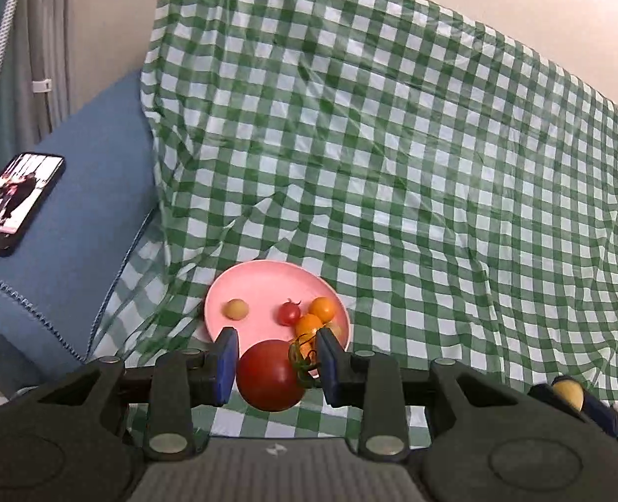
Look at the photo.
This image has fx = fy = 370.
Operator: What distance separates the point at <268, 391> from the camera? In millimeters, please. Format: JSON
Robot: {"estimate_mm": 136}
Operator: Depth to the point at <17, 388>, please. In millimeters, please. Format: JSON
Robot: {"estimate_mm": 297}
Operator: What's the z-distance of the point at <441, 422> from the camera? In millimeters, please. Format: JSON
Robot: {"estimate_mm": 76}
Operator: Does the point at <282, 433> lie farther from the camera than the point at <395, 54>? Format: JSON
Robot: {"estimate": false}
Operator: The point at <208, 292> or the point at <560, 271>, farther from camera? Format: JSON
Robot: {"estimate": "point at <560, 271>"}
